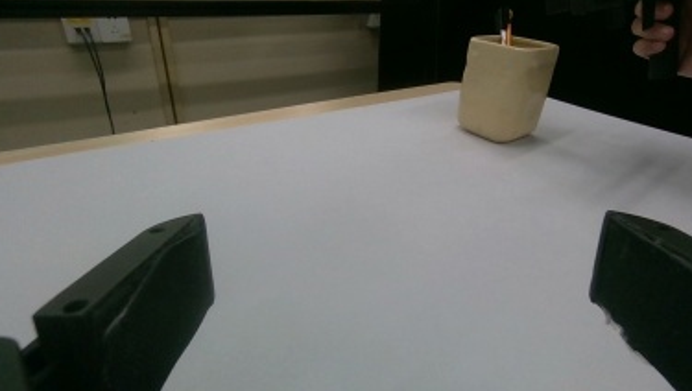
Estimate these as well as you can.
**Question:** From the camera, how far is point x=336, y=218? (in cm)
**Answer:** 32.3 centimeters

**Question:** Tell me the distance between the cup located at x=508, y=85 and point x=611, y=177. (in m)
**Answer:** 0.147 meters

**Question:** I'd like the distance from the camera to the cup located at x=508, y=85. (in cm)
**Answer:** 43.8 centimeters

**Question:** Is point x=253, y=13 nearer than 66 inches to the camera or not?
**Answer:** yep

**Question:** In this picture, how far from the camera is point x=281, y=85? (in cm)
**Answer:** 169.0 centimeters

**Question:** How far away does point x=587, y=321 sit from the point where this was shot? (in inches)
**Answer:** 9.2 inches

